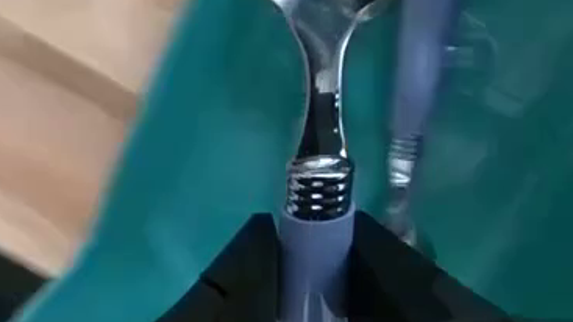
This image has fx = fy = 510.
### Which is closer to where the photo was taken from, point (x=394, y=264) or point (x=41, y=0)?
Point (x=394, y=264) is nearer.

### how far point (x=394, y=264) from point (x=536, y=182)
About 12.2cm.

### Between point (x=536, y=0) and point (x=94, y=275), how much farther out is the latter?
Roughly 5.8cm farther from the camera.

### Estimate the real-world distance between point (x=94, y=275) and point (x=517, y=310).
They're about 17.1cm apart.

